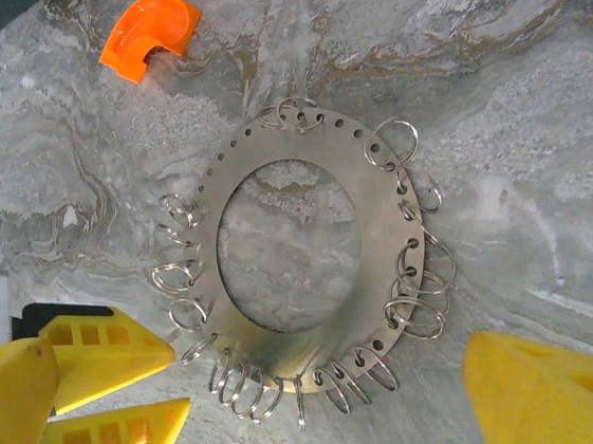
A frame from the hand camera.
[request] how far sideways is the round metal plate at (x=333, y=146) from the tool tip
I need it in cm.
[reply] right by 3.6 centimetres
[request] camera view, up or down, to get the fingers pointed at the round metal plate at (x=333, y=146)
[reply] up
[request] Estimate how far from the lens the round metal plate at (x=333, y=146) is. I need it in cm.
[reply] 19.6 centimetres
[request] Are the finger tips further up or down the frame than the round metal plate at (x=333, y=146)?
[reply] down
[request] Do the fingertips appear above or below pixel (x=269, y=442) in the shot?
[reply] above
